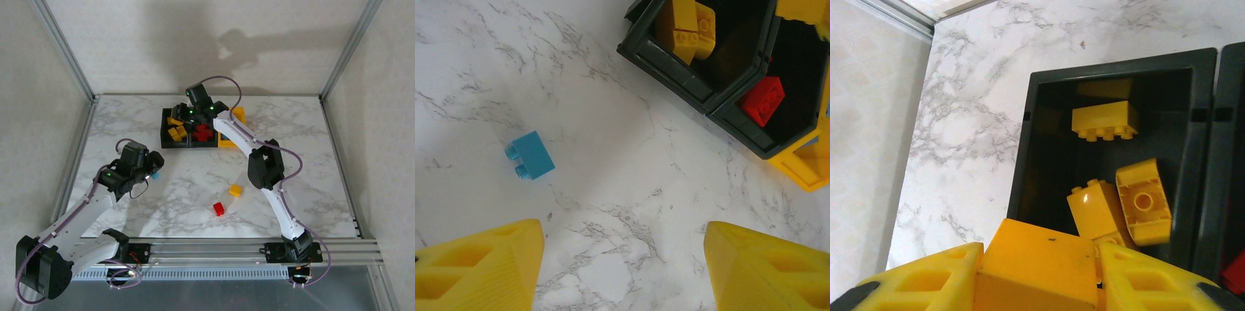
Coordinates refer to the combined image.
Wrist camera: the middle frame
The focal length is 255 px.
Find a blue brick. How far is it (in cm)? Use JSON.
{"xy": [529, 155], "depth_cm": 18.2}
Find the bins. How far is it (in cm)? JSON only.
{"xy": [720, 98], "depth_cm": 25.9}
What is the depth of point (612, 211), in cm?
24.8
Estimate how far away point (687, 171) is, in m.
0.298
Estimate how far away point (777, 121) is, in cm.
32.7
